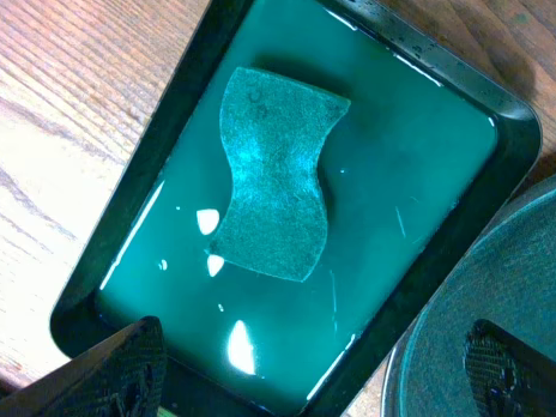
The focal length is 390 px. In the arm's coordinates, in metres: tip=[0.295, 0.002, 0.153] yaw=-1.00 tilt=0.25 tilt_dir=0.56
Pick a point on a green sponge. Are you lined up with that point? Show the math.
Green sponge: at (279, 115)
Where the gripper would land: (313, 210)
Gap right in the image ≈ -0.019 m
Gap up in the image ≈ 0.055 m
Image right, in the arm's axes = (cos(yaw), sin(yaw)) = (cos(-1.00), sin(-1.00)) = (0.540, -0.841)
Image up, in the arm's axes = (-sin(yaw), cos(yaw)) = (0.841, 0.540)
Move = gap right × image right + gap up × image up = -0.019 × (0.540, -0.841) + 0.055 × (0.841, 0.540) = (0.036, 0.046) m
Goal = tip + move = (0.295, 0.002) + (0.036, 0.046) = (0.331, 0.048) m
Distance to move = √(0.036² + 0.046²) = 0.058 m
Lined up (within 0.02 m)? 0.058 ≥ 0.02, so no
